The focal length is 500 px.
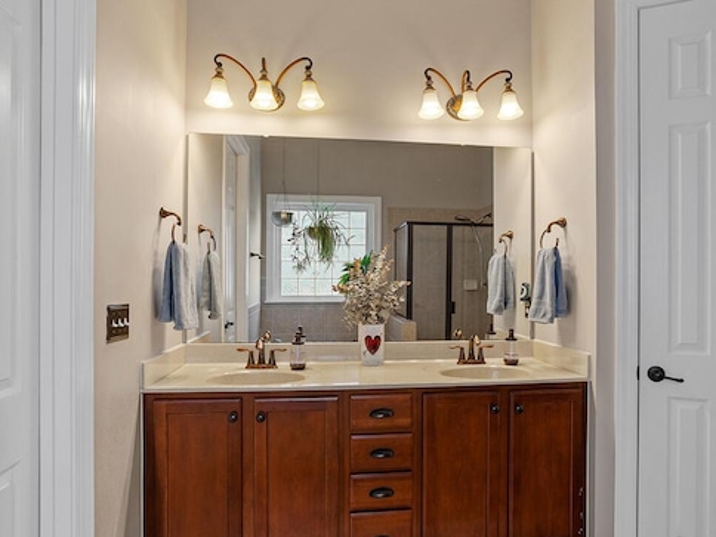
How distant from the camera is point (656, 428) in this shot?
80.8 inches

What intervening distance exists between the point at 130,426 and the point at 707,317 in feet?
7.72

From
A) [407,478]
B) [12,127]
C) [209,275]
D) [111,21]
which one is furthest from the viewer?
[209,275]

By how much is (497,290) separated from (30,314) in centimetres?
220

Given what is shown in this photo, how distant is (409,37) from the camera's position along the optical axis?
284 cm

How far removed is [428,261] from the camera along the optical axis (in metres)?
2.87

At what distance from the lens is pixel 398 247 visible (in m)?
2.86

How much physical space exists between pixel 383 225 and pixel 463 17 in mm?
1254

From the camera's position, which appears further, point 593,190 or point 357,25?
point 357,25

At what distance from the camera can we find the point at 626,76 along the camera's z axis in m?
2.14

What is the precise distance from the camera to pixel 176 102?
2.56 metres

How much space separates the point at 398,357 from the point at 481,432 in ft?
2.35

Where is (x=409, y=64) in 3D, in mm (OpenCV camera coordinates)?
(290, -1142, 2842)

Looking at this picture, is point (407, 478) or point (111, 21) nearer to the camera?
point (111, 21)

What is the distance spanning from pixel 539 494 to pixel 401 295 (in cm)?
122

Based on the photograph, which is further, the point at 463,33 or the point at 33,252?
the point at 463,33

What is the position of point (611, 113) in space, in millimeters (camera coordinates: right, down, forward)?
(1122, -685, 2186)

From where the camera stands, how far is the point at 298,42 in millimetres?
2768

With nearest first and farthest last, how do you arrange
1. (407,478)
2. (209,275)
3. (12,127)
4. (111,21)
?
(12,127), (111,21), (407,478), (209,275)

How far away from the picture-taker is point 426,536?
7.10 ft

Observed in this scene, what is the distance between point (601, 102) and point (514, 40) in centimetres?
89

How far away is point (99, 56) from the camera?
1.73 m

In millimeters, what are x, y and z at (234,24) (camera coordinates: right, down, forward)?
(-647, -1286, 2735)
